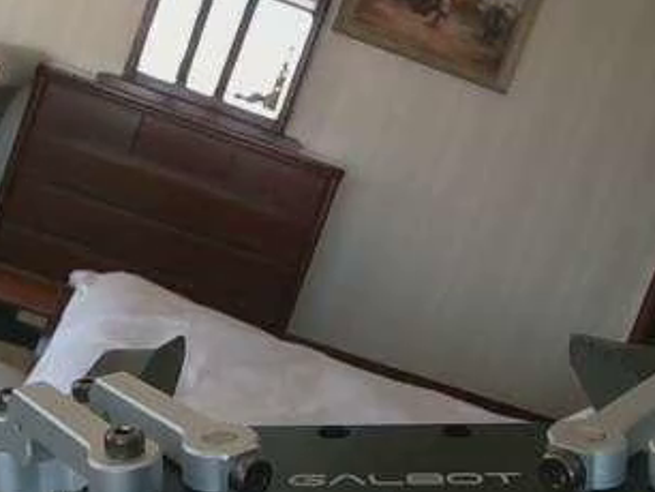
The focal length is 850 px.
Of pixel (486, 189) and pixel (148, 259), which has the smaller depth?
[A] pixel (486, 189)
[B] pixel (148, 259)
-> [B] pixel (148, 259)
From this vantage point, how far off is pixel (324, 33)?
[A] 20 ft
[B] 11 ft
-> [B] 11 ft
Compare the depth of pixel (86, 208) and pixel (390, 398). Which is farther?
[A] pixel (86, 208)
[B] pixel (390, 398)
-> [A] pixel (86, 208)
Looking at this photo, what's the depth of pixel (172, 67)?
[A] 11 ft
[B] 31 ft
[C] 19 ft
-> [A] 11 ft
